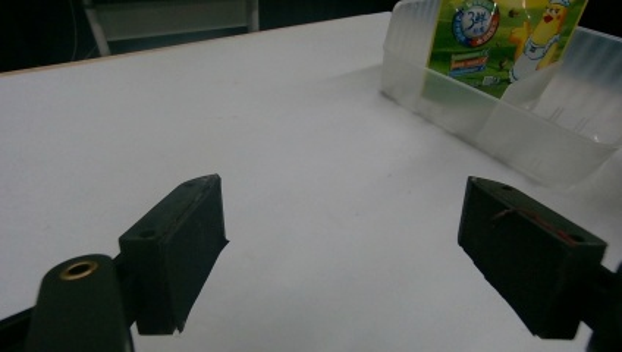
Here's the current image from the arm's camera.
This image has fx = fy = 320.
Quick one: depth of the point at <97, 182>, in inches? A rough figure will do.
9

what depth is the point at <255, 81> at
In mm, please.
364

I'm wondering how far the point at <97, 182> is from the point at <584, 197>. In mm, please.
389

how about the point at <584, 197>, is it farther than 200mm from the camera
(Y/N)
Y

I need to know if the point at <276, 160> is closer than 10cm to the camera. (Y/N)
N

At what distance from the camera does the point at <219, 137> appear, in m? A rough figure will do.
0.28

